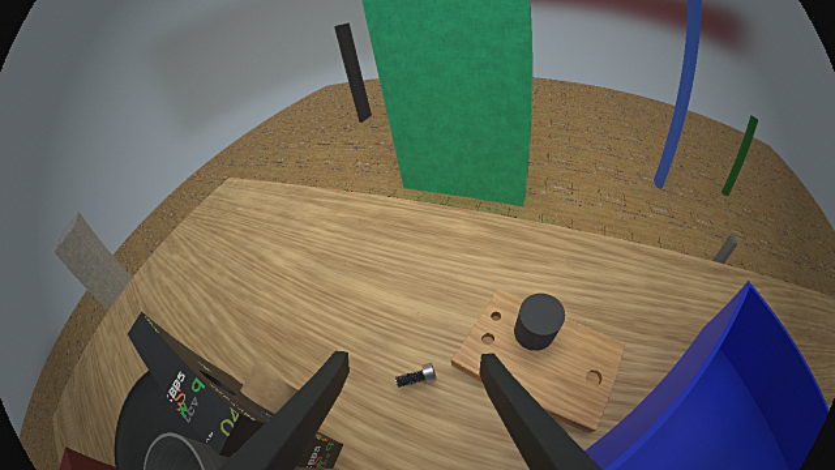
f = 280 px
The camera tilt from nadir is 46 degrees.
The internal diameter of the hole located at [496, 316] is 0.009 metres.
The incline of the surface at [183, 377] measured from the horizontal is 0 degrees.
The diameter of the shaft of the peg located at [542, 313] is 0.034 metres.
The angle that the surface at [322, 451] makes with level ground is 90 degrees.
